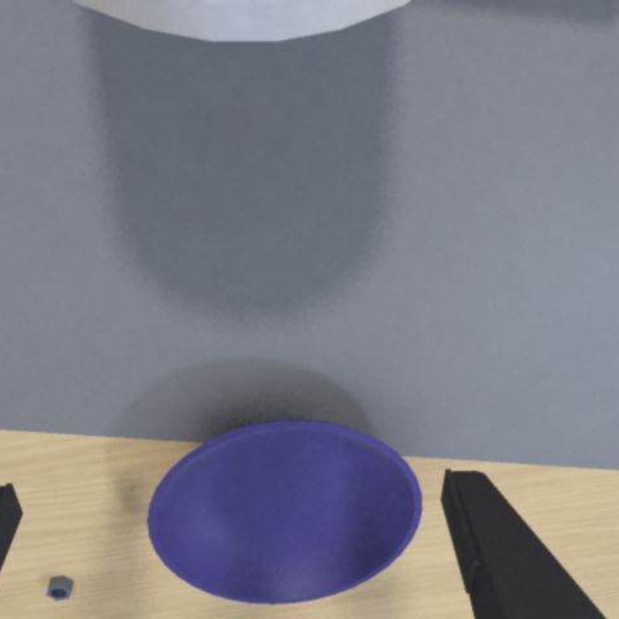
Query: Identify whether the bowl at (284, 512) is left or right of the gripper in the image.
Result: right
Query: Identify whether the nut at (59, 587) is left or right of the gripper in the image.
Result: left
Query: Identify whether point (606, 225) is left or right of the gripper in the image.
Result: right
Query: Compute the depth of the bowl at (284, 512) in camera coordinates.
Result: approx. 25.6cm
